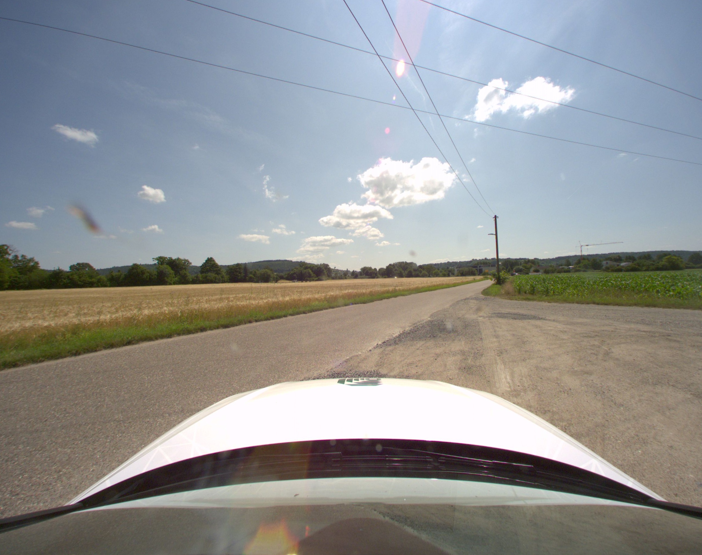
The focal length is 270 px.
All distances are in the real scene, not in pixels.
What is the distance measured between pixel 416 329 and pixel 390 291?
14.1m

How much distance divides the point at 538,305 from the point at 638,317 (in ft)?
11.7

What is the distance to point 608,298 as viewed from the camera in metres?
11.3

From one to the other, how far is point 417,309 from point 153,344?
9223 millimetres

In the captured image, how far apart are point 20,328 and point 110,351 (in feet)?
8.17

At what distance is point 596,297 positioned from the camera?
1246 centimetres

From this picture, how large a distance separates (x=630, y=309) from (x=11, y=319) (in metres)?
19.3

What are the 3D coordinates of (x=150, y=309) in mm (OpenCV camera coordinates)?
(-6941, 1097, 9364)

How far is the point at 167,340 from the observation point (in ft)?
21.4

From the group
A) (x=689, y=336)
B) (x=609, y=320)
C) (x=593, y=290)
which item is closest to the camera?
(x=689, y=336)

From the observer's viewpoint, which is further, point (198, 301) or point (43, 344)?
point (198, 301)

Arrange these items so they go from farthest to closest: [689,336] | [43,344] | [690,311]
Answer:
[690,311]
[43,344]
[689,336]

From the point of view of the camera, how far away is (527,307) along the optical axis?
37.1 ft

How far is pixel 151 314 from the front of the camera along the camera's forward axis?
8.23 m

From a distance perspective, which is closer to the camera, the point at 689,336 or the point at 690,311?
the point at 689,336

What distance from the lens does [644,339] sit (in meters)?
5.59

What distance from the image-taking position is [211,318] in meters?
9.39

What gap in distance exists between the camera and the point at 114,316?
7499 mm

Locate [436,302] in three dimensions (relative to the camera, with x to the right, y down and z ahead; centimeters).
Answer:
(466, 132, 1440)

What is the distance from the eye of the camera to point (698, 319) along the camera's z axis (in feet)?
24.3

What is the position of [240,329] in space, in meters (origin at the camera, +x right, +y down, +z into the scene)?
(-3.17, 1.49, 7.76)

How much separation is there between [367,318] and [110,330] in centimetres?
684

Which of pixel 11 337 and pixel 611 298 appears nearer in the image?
pixel 11 337
